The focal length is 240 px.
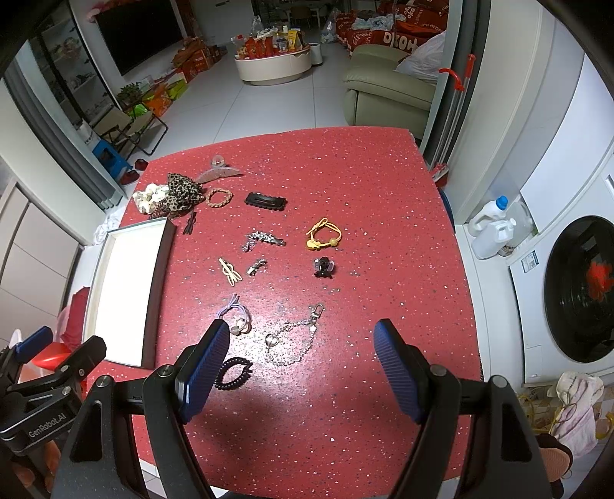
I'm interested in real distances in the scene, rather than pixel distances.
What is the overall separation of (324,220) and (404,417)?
0.339 metres

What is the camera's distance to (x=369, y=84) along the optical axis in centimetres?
81.7

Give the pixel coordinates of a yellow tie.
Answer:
(324, 234)

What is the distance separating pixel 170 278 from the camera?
1.283 feet

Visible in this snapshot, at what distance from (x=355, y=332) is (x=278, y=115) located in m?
1.769

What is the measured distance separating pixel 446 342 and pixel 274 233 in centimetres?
33.6

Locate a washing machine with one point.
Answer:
[576, 288]

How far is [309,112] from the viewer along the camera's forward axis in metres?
1.541

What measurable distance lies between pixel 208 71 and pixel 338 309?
4059 millimetres

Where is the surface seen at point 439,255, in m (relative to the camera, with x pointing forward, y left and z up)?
(0.354, -0.239, 0.010)

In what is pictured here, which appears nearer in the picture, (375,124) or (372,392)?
(372,392)

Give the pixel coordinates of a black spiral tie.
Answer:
(232, 373)

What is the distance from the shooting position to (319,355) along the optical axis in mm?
313

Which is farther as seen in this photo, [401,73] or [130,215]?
[401,73]

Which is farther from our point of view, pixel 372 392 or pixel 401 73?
pixel 401 73

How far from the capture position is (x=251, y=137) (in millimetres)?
549

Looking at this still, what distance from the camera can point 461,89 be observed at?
51.5cm

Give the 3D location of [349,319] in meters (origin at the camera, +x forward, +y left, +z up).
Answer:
(0.330, -0.071, -0.083)

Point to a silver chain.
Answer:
(294, 340)

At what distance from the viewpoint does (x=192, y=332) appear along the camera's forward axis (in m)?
0.343

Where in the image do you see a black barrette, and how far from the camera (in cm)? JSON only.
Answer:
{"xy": [266, 201], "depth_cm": 43.5}

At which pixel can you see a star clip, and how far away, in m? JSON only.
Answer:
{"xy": [263, 238], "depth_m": 0.396}

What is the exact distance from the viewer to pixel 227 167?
462 millimetres
